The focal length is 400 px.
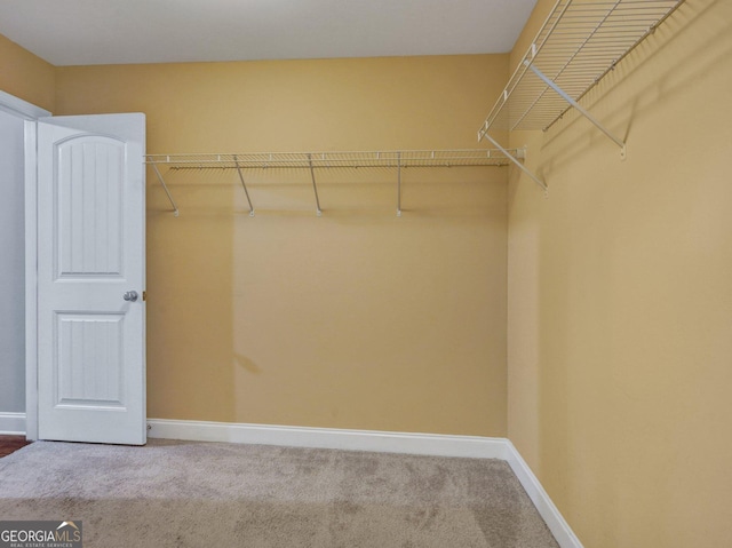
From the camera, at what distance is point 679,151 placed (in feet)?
3.32

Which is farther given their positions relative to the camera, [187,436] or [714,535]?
[187,436]

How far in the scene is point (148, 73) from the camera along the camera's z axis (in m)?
2.58

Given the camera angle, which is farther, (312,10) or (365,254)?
(365,254)

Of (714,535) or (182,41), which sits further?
(182,41)

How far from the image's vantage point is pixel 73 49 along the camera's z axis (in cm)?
242

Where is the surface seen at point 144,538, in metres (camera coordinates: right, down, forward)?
(-0.93, 1.11, 1.68)

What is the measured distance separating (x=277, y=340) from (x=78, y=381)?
1.27 meters

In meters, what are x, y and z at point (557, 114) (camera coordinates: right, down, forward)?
(0.81, -0.67, 1.69)

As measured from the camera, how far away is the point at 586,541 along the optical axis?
4.78ft

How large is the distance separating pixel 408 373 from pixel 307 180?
1.34m

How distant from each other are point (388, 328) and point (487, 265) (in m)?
0.71

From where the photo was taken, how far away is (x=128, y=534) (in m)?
1.70

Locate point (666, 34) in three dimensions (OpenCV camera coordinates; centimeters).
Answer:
(79, -63, 106)

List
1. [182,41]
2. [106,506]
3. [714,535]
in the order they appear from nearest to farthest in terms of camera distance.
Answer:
[714,535] → [106,506] → [182,41]

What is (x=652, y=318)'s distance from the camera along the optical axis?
1116 millimetres

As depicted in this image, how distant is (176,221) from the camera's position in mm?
2582

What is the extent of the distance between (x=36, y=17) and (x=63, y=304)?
5.26 feet

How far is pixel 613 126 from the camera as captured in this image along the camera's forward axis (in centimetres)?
130

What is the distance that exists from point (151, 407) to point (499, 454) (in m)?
2.20

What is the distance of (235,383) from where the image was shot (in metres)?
2.56

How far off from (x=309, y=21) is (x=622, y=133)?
5.38ft

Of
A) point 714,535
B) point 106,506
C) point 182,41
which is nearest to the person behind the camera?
point 714,535
